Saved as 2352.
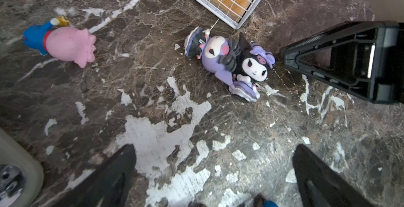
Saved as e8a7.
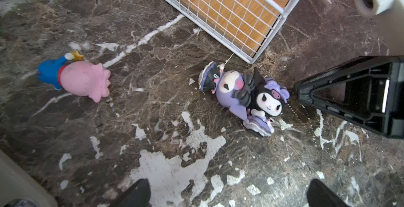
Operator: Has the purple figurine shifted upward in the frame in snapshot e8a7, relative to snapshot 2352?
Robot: no
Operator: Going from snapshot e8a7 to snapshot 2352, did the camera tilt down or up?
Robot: down
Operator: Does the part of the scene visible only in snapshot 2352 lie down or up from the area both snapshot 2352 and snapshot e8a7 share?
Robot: down
